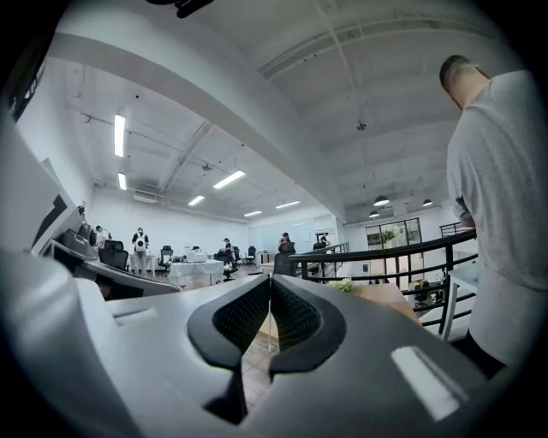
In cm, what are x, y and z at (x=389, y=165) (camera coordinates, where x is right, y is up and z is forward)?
(433.2, 185.3, 372.1)

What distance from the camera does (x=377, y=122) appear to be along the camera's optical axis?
7.248 ft

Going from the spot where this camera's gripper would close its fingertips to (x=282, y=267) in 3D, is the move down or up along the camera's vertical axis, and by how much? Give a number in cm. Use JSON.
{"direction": "down", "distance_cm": 77.1}

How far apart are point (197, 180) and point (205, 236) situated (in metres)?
2.939

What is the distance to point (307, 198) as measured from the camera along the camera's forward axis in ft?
20.547

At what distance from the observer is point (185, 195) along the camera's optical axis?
5.470m

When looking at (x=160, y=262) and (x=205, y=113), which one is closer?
(x=205, y=113)

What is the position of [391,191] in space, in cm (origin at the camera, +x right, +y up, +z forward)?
(626.0, 125.6, 540.0)

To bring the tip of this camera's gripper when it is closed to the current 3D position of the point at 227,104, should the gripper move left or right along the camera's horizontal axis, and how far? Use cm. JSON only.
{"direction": "left", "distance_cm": 36.6}

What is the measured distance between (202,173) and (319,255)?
4.633m

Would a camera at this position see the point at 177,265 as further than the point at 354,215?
No

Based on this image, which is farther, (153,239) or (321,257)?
(153,239)

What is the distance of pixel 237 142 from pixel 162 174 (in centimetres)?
296.2

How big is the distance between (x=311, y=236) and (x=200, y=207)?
5579 mm

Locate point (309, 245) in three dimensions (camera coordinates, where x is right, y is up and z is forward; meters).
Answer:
(1.651, -1.433, 5.743)

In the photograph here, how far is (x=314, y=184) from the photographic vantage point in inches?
91.73

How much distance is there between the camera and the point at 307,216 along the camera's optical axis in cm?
618.0

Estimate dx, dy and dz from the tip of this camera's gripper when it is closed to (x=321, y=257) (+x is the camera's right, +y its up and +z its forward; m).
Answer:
(0.490, -0.373, 1.119)

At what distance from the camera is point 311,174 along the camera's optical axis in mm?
2256

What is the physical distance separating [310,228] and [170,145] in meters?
6.005

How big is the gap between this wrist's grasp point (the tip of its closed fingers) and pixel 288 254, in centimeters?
198.4

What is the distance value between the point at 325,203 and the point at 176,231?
20.505ft

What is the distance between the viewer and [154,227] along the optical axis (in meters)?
4.450

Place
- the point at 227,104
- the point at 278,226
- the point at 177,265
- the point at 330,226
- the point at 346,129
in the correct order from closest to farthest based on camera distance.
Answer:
the point at 227,104
the point at 177,265
the point at 346,129
the point at 330,226
the point at 278,226

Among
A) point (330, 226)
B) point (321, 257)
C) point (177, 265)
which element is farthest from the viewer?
point (330, 226)

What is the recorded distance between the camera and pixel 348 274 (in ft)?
11.975

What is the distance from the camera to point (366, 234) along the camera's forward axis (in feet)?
19.093
